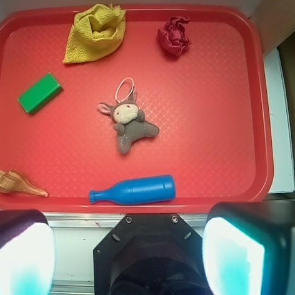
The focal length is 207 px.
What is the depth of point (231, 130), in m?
0.293
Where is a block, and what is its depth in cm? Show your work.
Position in the image: (40, 92)
Opposite edges: (22, 108), (56, 80)
Apparent size = √((56 − 22)² + (108 − 80)²) = 44 px
Actual size ≈ 6.4 cm
Distance from the camera = focal length × actual size / apparent size = 207 × 6.4 / 44 = 30.1 cm
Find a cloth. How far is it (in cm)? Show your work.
Position in the image: (94, 31)
Opposite edges: (69, 30), (122, 41)
Apparent size = √((122 − 69)² + (41 − 30)²) = 54 px
Actual size ≈ 7.5 cm
Distance from the camera = focal length × actual size / apparent size = 207 × 7.5 / 54 = 28.8 cm
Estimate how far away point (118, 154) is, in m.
0.295
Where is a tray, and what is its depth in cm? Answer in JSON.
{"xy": [257, 89], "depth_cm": 28.9}
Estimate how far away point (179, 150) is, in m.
0.293
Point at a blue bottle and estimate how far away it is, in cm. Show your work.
Position in the image: (134, 189)
Opposite edges: (89, 197), (174, 186)
Apparent size = √((174 − 89)² + (197 − 186)²) = 86 px
Actual size ≈ 11.3 cm
Distance from the camera = focal length × actual size / apparent size = 207 × 11.3 / 86 = 27.2 cm
